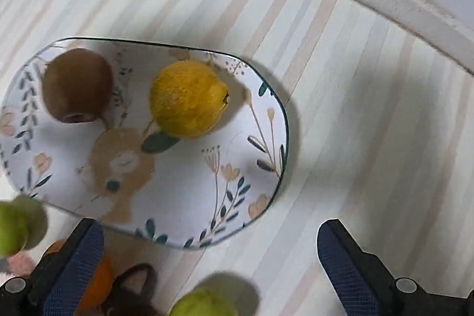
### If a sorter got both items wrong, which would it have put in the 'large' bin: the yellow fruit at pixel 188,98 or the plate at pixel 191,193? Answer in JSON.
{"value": "the yellow fruit"}

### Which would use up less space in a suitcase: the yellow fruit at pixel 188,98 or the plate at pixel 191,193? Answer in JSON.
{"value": "the yellow fruit"}

